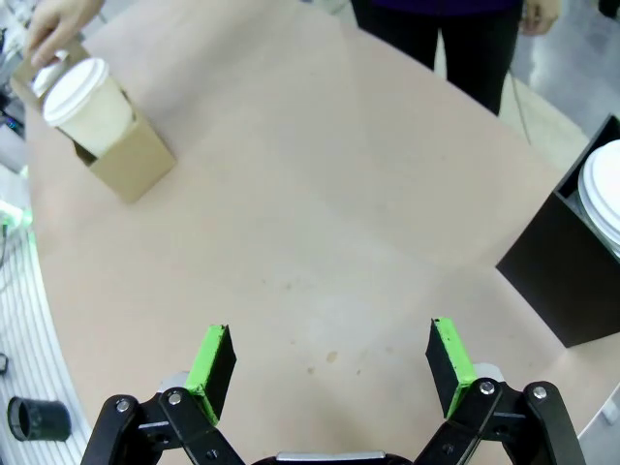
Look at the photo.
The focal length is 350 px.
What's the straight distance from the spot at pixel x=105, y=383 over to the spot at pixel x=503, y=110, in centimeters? Around 170.9 centimeters.
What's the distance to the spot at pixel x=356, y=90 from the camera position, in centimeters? Around 41.5 centimeters.
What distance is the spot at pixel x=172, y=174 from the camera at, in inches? Around 16.7 inches.
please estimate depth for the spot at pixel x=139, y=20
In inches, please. Around 25.8 inches.
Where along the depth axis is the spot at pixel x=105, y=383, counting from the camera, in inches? Around 13.2 inches.
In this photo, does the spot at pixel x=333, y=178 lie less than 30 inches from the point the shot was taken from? Yes.
